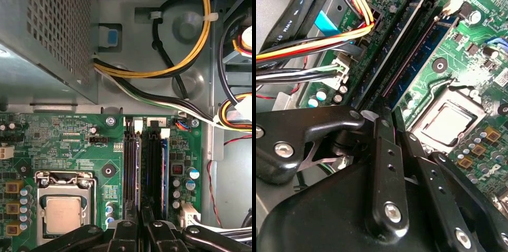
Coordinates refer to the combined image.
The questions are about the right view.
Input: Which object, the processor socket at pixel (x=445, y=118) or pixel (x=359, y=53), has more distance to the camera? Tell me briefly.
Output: I'd go with the processor socket at pixel (x=445, y=118).
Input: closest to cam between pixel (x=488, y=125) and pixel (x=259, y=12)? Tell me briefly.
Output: Pixel (x=259, y=12) is closest.
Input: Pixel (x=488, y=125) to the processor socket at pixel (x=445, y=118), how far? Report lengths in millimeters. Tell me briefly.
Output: Best guess: 44 millimeters.
